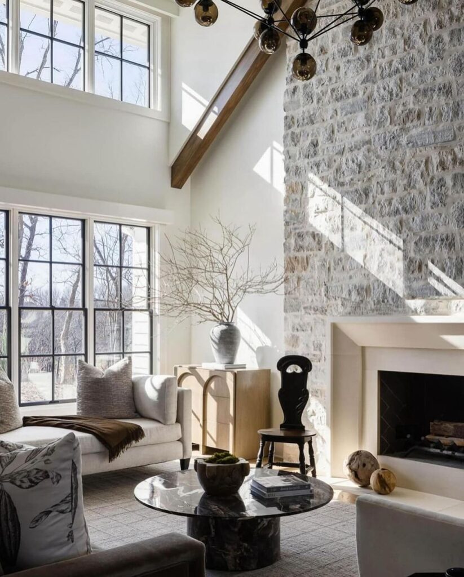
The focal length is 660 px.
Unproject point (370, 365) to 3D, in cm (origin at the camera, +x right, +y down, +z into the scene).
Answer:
(109, 61, 523)

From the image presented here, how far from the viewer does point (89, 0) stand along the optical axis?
6438mm

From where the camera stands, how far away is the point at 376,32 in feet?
17.0

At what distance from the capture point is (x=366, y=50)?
17.1ft

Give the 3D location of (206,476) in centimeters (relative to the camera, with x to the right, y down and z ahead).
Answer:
(-13, 94, 332)

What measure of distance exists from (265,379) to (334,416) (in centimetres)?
96

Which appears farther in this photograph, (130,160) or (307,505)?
(130,160)

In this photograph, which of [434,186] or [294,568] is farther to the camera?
[434,186]

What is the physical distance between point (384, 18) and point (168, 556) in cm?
451

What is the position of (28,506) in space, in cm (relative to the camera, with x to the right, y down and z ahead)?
(-58, 62, 188)

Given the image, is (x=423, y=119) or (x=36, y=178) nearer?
(x=423, y=119)

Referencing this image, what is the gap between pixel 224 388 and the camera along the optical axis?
5945 millimetres

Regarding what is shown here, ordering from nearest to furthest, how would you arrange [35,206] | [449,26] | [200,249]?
[449,26], [35,206], [200,249]

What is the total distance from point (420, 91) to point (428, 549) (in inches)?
141

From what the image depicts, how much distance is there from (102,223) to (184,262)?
3.23 ft

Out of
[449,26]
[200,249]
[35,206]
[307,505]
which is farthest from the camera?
[200,249]

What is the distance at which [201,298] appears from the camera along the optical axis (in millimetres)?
6906

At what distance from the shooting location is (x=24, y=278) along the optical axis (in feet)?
19.6

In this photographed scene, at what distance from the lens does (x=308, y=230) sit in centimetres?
564

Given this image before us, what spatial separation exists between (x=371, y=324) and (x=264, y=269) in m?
1.57

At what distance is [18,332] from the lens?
5887 mm

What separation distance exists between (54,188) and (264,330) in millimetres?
2349

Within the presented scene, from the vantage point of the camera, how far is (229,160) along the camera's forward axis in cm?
677
